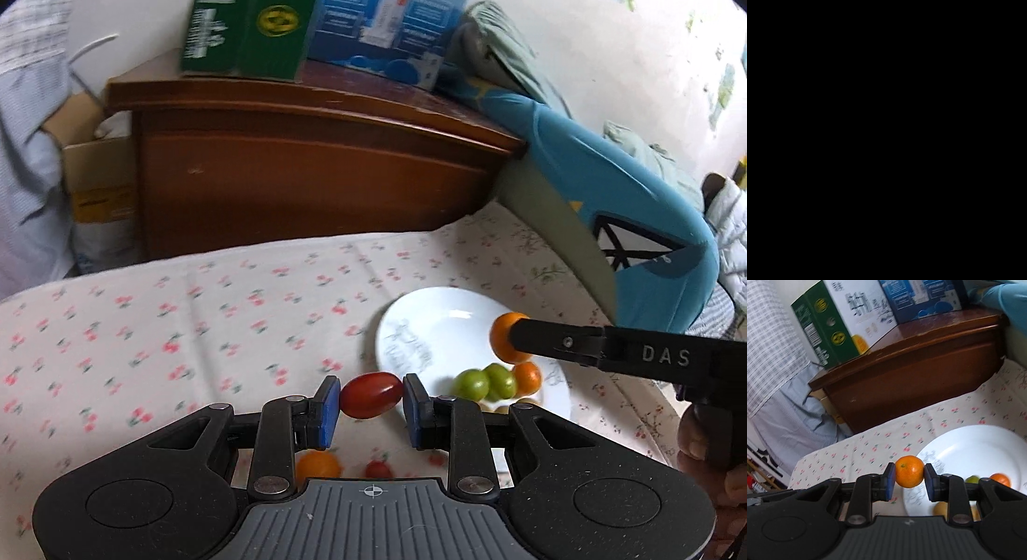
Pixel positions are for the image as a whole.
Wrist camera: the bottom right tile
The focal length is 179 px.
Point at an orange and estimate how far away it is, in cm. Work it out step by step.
Location: (909, 474)
Opposite edges: (909, 455), (910, 488)
Size in the image = sqrt((910 - 909)^2 + (488 - 455)^2) = 33 px
Actual size ≈ 2.7 cm
Distance = focal length * actual size / size in the image = 179 * 2.7 / 33 = 14.6 cm
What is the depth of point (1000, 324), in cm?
27.8
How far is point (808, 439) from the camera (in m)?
0.627
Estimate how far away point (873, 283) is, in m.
0.424
